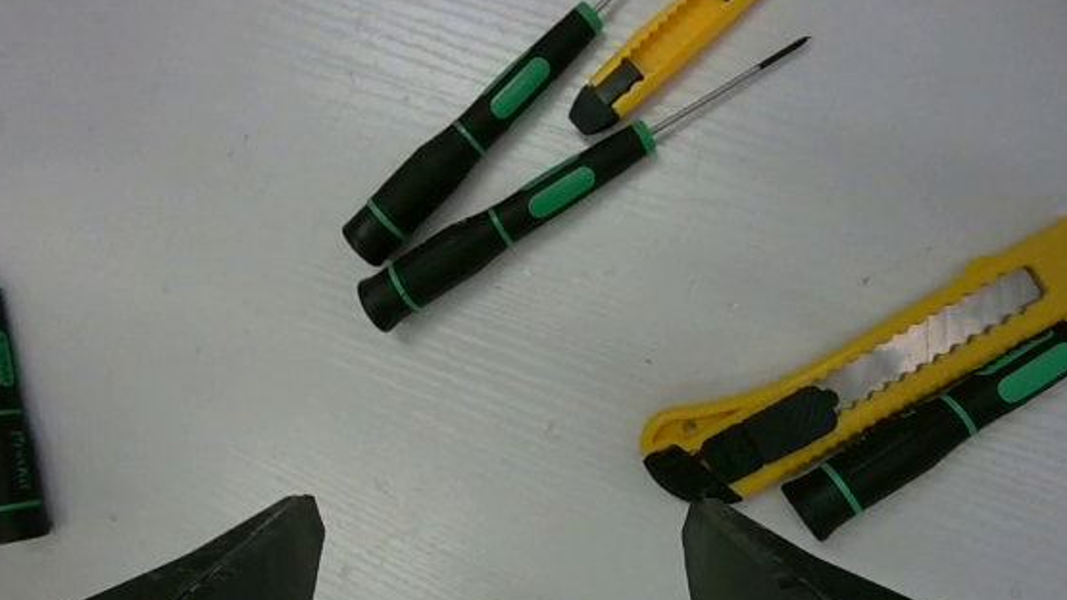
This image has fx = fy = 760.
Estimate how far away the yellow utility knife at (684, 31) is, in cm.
21.9
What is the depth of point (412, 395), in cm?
24.3
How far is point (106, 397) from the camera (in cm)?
27.4
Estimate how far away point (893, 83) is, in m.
0.201
